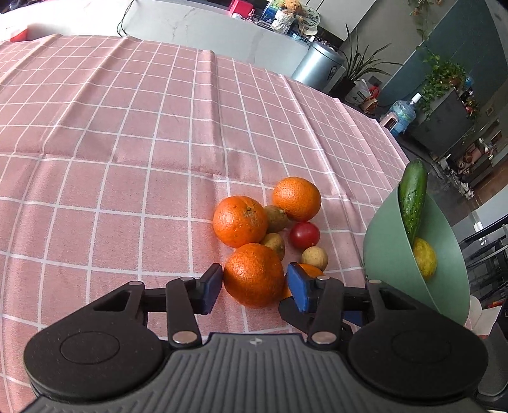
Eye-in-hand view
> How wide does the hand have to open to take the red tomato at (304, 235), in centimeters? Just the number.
2.8
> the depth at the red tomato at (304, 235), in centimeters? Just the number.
21.1
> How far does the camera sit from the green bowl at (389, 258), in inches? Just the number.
7.7
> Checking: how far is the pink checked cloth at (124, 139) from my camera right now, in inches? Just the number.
7.9
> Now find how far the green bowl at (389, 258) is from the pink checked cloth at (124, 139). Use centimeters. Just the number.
28.0
